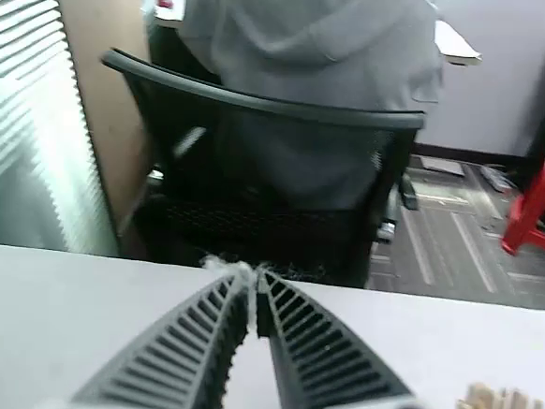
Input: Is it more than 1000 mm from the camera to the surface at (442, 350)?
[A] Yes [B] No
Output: [B]
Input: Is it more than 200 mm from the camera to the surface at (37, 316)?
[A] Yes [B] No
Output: [A]
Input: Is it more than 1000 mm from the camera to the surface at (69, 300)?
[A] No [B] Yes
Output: [A]
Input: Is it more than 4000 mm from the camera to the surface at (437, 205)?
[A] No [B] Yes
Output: [A]
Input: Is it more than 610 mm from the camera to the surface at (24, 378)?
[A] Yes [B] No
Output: [B]
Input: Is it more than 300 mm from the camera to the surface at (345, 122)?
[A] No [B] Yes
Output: [B]
